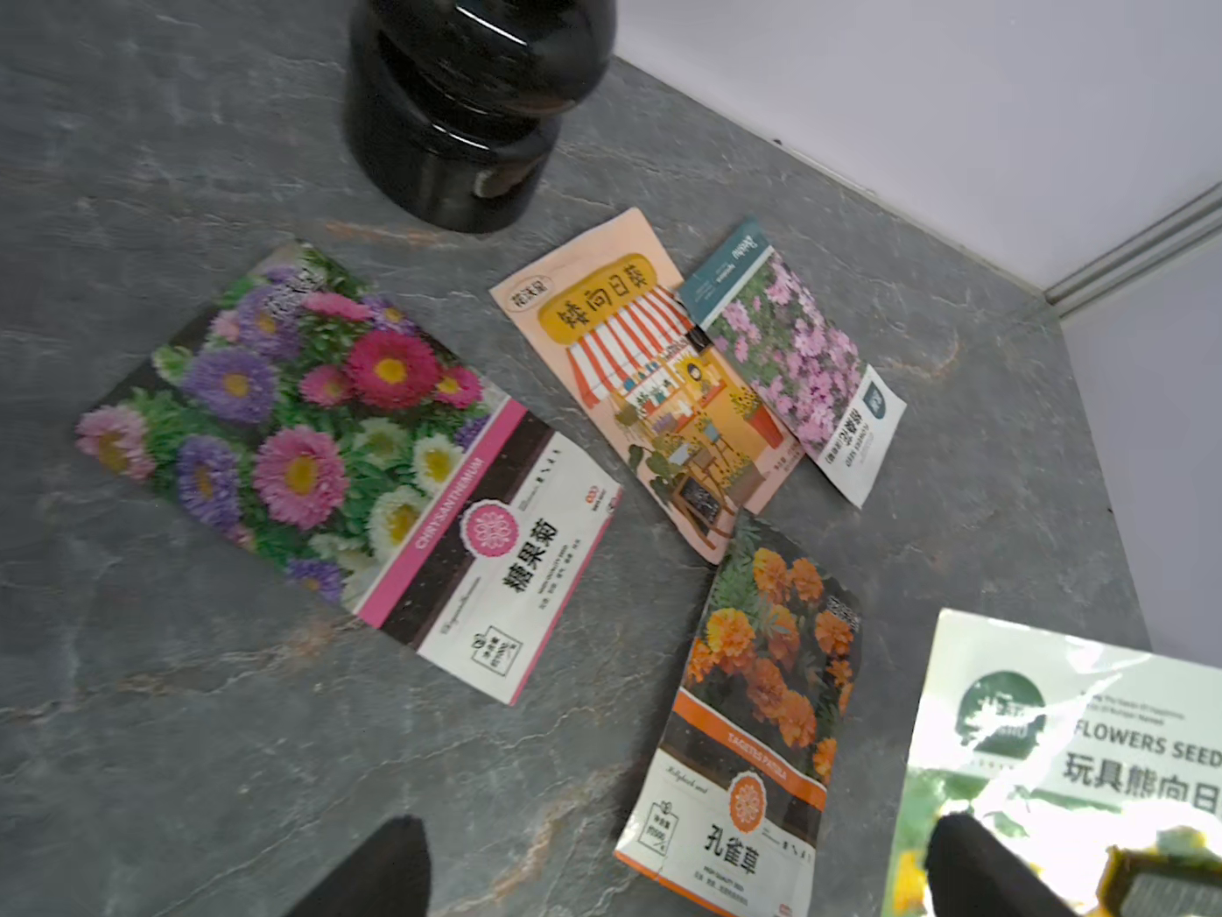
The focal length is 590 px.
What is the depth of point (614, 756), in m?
0.260
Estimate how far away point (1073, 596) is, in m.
0.505
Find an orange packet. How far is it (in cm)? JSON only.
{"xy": [766, 710], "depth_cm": 29.8}
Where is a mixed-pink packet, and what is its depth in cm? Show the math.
Position in the image: (330, 437)
Edge pixels: (287, 577), (435, 338)
Size in pixels = √((435 - 287)² + (577 - 338)²) = 281 px
Actual size ≈ 11.4 cm
Depth = focal length · actual size / size in pixels = 590 · 11.4 / 281 = 23.9 cm
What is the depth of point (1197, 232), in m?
0.590
